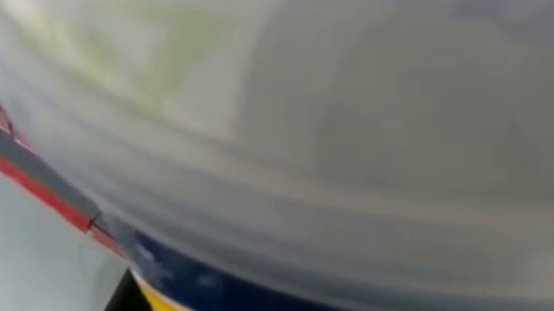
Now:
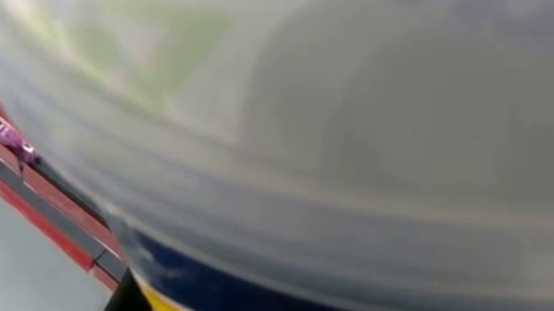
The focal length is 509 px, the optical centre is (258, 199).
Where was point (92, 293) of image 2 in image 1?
[90, 249]
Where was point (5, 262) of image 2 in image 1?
[1, 229]
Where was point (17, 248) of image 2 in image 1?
[12, 215]
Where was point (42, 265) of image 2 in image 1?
[39, 230]
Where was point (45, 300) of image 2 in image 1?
[45, 264]
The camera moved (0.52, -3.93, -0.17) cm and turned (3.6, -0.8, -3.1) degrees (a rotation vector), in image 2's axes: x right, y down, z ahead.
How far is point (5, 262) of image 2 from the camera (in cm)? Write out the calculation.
Same point in image 1: (1, 229)
Lens distortion: small
With the camera's turn undone = (1, 229) rotated by (-3.6, 0.8, 3.1) degrees = (7, 247)
Parallax in y = 247 - 262 = -15 px
Pixels from centre = 247 - 199 = 48 px
Depth = (focal length * move down - pixels from centre * move ahead) / parallax = (509 * (-3.93) - 48 * (-0.17)) / (-15) = (-2000.37 - (-8.16)) / (-15) = -1992.21 / (-15) = 132.8 cm
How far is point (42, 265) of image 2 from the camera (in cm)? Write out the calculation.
Same point in image 1: (39, 230)
Lens distortion: small
With the camera's turn undone = (39, 230) rotated by (-3.6, 0.8, 3.1) degrees = (44, 250)
Parallax in y = 250 - 265 = -15 px
Pixels from centre = 250 - 199 = 51 px
Depth = (focal length * move down - pixels from centre * move ahead) / parallax = (509 * (-3.93) - 51 * (-0.17)) / (-15) = (-2000.37 - (-8.67)) / (-15) = -1991.7 / (-15) = 132.8 cm
